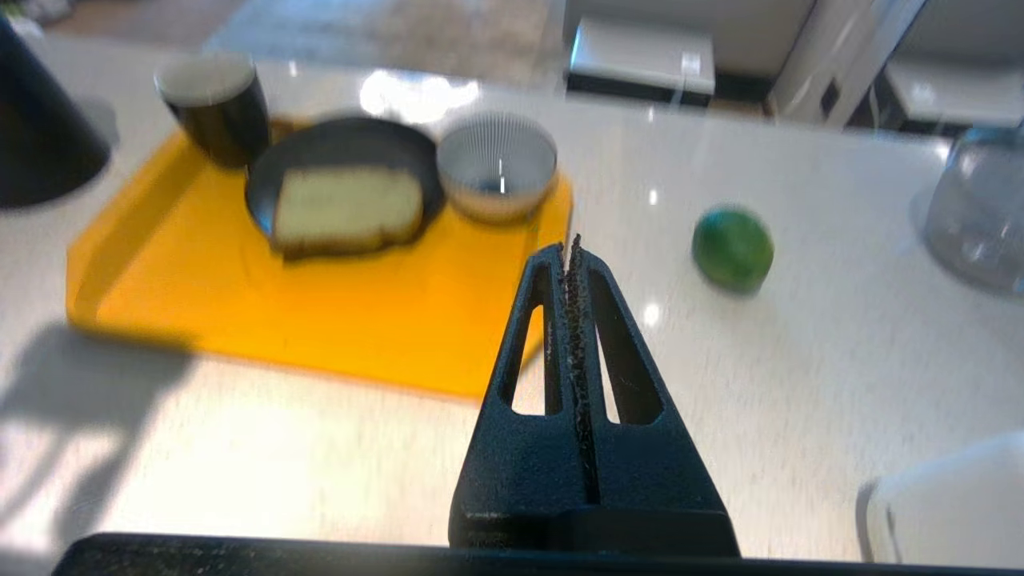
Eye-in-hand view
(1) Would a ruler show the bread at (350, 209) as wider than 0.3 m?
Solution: nope
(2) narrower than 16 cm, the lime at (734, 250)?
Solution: yep
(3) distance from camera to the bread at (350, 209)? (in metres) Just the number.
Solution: 0.478
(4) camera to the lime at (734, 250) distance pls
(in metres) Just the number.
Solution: 0.450
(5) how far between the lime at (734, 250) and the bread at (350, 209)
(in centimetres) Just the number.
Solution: 34.9
